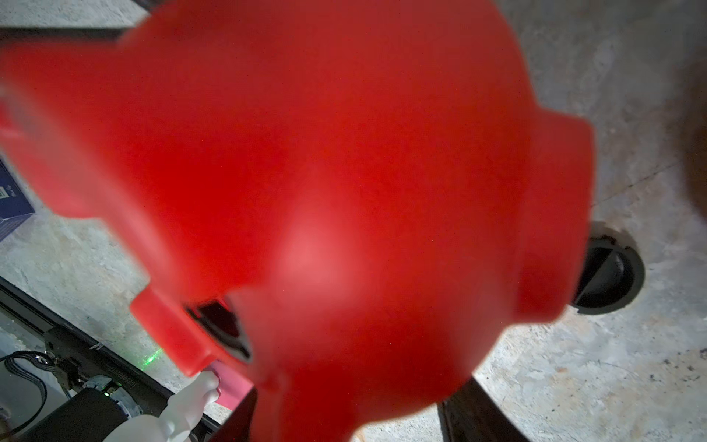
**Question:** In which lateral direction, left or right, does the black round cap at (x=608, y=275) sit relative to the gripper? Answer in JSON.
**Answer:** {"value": "right"}

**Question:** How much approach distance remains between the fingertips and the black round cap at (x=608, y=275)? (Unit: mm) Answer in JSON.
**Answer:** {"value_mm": 29}

